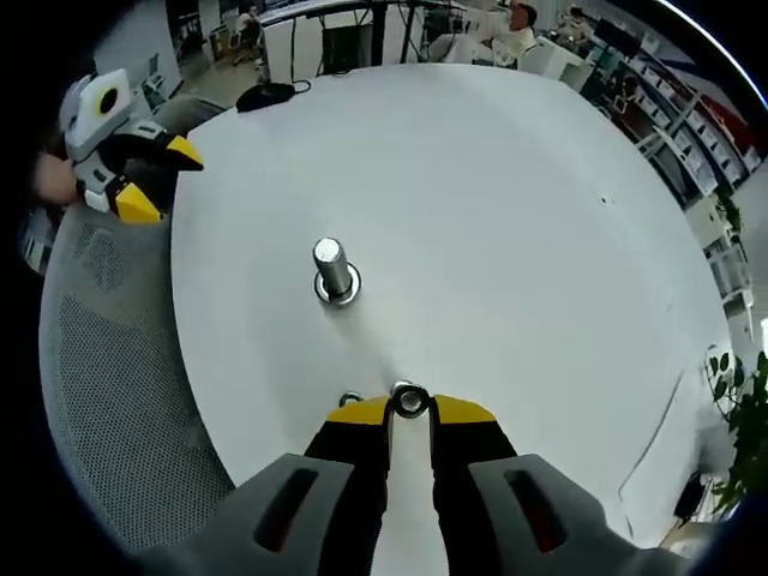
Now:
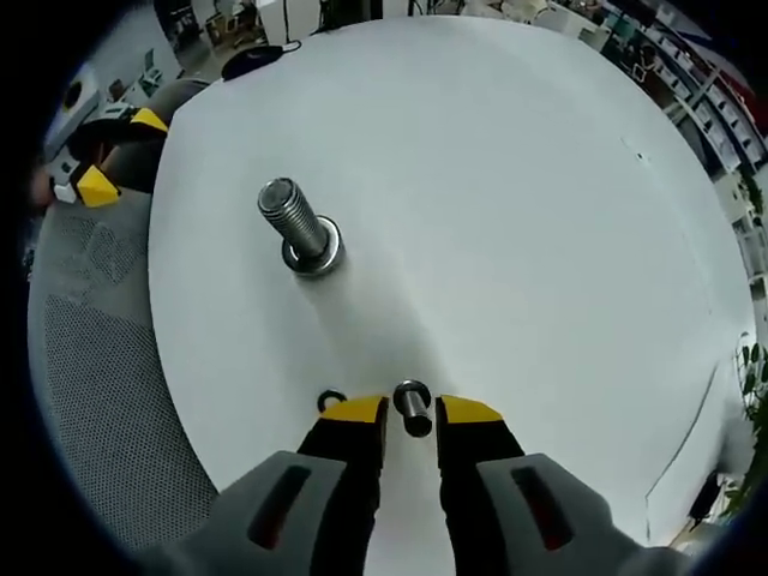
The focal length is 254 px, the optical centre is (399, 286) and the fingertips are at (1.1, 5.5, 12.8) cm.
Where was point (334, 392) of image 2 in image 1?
[352, 395]
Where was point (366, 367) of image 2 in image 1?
[379, 376]
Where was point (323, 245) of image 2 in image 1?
[347, 285]
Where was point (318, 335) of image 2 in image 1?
[340, 351]
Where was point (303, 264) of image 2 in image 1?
[330, 297]
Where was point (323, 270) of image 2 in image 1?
[345, 303]
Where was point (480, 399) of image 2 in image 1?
[474, 400]
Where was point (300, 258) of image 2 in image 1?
[328, 292]
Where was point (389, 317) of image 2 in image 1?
[396, 338]
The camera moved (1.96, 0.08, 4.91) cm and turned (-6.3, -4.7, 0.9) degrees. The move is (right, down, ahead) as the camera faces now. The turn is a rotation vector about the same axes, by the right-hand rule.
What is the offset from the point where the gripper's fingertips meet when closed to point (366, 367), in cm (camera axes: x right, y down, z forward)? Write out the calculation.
Match in image 1: (379, 376)
Lens distortion: small
Without the rotation = (379, 376) rotated by (6.3, 4.7, -0.9) degrees = (401, 346)
Parallax in x = 401 - 366 = 35 px
Pixels from centre = 401 - 399 = 2 px
Depth = (focal length * move right - pixels from centre * move ahead) / parallax = (254 * 1.96 - 2 * 4.91) / 35 = (497.84 - 9.82) / 35 = 488.02 / 35 = 13.9 cm
Right of the camera ≈ -1.9 cm
Down from the camera ≈ 4.7 cm
Offset = (right, down, depth) - fingertips = (-1.9, 4.7, 13.9) - (1.1, 5.5, 12.8) = (-3.0, -0.8, 1.1) cm
Would the fingertips close on that exact spot? maybe
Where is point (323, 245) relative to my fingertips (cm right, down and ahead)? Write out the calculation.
Match in image 1: (347, 285)
Lens distortion: small
Without the rotation = (347, 285) rotated by (6.3, 4.7, -0.9) degrees = (368, 258)
Parallax in x = 368 - 323 = 45 px
Pixels from centre = 368 - 399 = -31 px
Depth = (focal length * move right - pixels from centre * move ahead) / parallax = (254 * 1.96 - (-31) * 4.91) / 45 = (497.84 - (-152.21)) / 45 = 650.05 / 45 = 14.4 cm
Right of the camera ≈ -4.5 cm
Down from the camera ≈ -2.4 cm
Offset = (right, down, depth) - fingertips = (-4.5, -2.4, 14.4) - (1.1, 5.5, 12.8) = (-5.6, -7.9, 1.6) cm
Would the fingertips close on that exact spot? no
